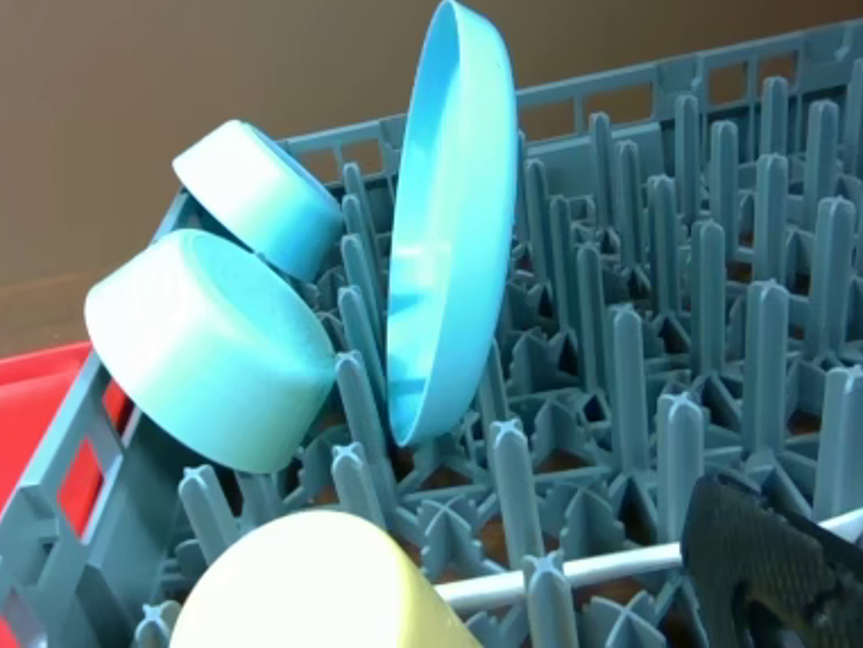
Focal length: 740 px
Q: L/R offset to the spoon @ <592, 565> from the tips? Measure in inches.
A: Right by 3.3 inches
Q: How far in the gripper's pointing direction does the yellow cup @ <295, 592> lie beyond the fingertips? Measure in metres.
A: ~0.042 metres
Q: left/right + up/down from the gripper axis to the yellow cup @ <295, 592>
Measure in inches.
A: Left by 0.3 inches and down by 2.6 inches
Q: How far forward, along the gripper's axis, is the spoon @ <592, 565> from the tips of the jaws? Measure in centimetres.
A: ~10.3 centimetres
